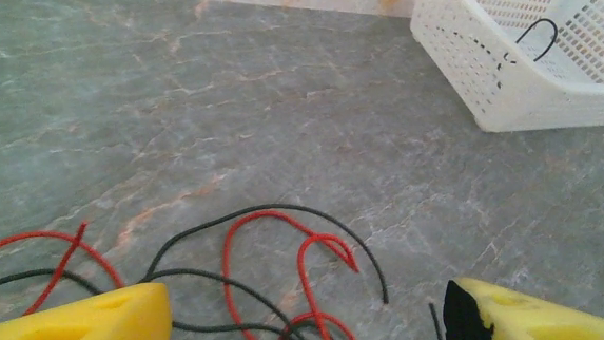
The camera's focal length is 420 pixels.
In this picture, the white basket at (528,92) is left of the gripper or right?
Answer: Right
how far away is the white basket from the camera in this shot
Use centimeters.
Answer: 38.5 centimeters
